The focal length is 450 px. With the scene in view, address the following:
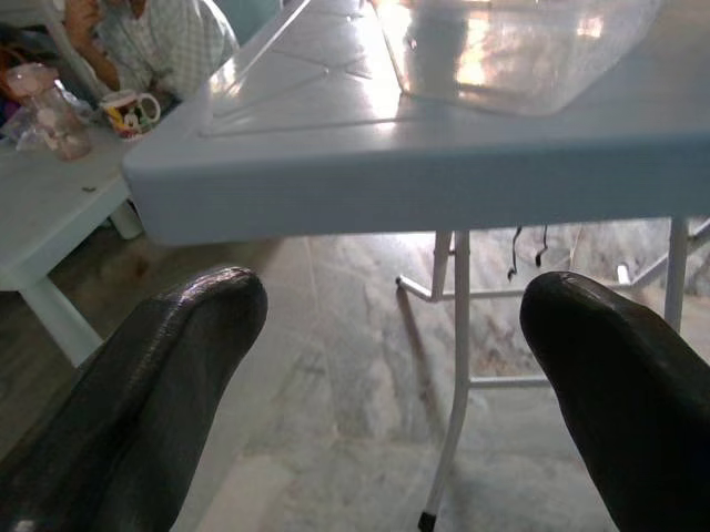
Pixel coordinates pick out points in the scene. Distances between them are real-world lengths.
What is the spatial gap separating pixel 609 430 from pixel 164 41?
127.2 cm

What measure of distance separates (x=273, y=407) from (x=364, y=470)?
23.9cm

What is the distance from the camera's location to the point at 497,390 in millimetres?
907

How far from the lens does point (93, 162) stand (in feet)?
3.158

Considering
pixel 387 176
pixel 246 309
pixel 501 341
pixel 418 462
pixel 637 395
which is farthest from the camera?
pixel 501 341

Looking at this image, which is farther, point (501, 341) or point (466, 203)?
point (501, 341)

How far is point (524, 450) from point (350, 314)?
19.23 inches

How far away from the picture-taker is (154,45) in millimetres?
1113

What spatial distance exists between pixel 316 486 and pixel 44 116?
0.914 metres

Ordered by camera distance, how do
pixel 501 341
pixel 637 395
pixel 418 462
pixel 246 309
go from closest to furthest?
pixel 637 395 → pixel 246 309 → pixel 418 462 → pixel 501 341

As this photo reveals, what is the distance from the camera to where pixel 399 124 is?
0.213 meters

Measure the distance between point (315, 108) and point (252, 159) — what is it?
0.194 ft

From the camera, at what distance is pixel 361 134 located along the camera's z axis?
0.210 metres

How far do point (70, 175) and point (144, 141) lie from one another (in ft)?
2.767

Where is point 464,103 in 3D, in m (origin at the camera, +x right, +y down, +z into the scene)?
(0.053, -0.081, 0.223)

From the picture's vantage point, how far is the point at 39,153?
1.051 m

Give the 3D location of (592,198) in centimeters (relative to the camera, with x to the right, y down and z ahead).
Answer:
(10.1, -2.9, 19.3)

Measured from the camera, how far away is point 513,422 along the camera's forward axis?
85.8cm

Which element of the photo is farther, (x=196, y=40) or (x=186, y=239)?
(x=196, y=40)

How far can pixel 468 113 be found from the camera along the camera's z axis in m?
0.214

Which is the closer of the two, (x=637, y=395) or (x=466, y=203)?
(x=637, y=395)

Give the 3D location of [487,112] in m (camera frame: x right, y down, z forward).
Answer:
(0.061, -0.072, 0.213)

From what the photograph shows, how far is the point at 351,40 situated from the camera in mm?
356
